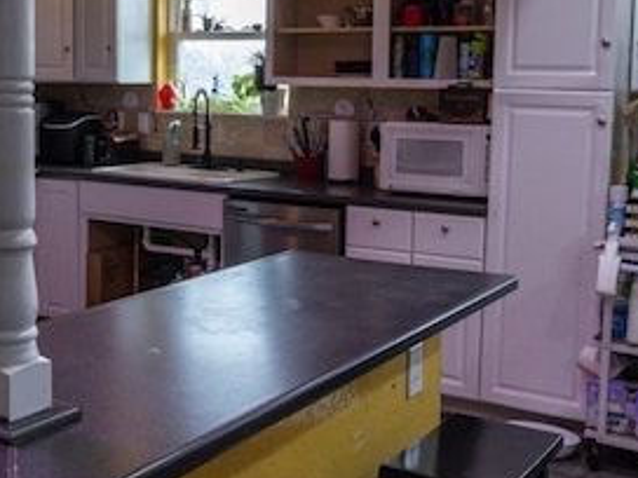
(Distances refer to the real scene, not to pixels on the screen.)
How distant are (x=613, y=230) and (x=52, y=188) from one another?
279 cm

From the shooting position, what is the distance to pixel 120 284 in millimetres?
5309

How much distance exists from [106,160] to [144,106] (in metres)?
0.41

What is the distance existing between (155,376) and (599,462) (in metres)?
2.61

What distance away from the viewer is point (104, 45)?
17.1ft

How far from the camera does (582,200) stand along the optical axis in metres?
3.91

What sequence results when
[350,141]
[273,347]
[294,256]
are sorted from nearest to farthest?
[273,347] → [294,256] → [350,141]

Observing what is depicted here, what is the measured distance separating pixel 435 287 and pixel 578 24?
1.90 meters

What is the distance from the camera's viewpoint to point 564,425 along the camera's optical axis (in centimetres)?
414

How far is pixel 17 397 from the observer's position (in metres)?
1.32

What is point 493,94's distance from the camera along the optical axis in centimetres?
406

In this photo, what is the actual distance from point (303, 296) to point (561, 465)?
1973 mm

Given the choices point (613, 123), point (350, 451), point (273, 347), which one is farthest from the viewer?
point (613, 123)

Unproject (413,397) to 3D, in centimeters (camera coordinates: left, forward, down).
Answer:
(-23, 252, 38)

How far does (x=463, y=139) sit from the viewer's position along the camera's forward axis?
4.24 meters

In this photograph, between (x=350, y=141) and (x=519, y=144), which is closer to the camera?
(x=519, y=144)

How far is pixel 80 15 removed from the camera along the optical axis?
527 cm

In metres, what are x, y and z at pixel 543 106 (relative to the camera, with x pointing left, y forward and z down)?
(-0.85, 3.95, -0.51)

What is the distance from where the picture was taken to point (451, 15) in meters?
4.41

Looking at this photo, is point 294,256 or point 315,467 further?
point 294,256

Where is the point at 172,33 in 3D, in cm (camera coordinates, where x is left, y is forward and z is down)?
(81, 548, -113)

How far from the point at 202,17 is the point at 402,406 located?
136 inches

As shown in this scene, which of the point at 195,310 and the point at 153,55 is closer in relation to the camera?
the point at 195,310
